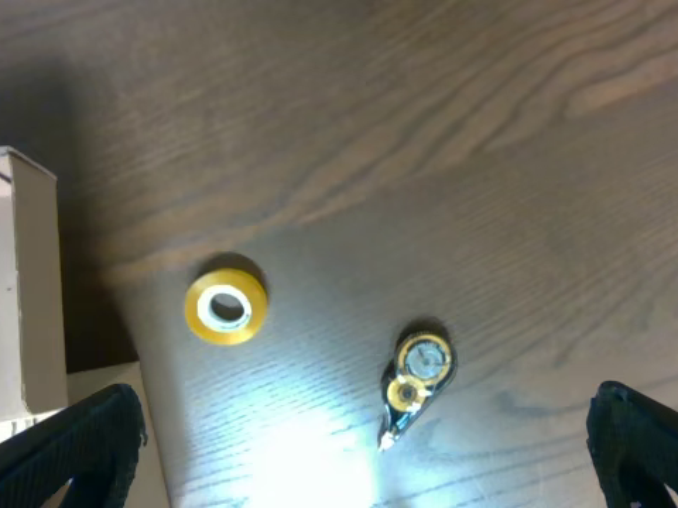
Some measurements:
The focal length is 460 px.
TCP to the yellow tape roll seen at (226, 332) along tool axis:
20.1 centimeters
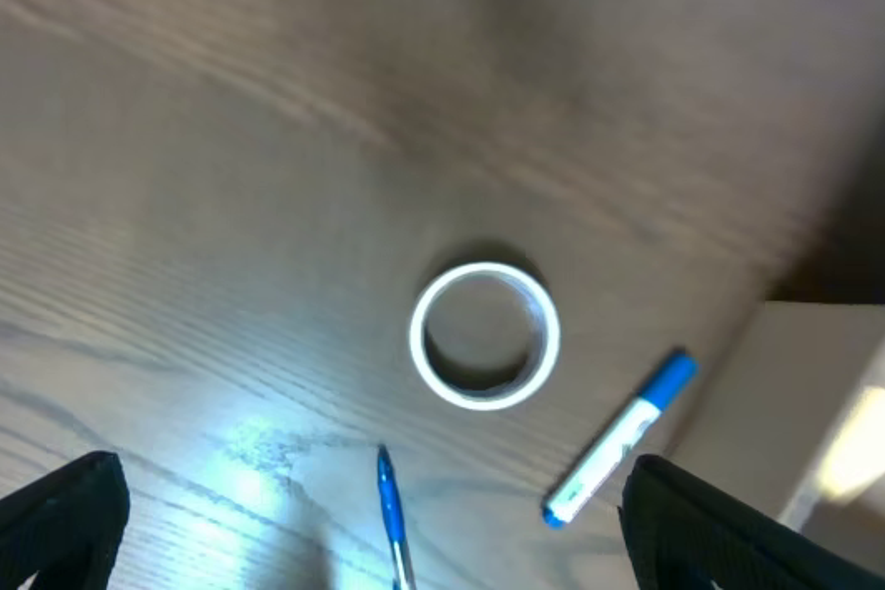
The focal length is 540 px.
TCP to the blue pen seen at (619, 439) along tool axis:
19.9 centimeters
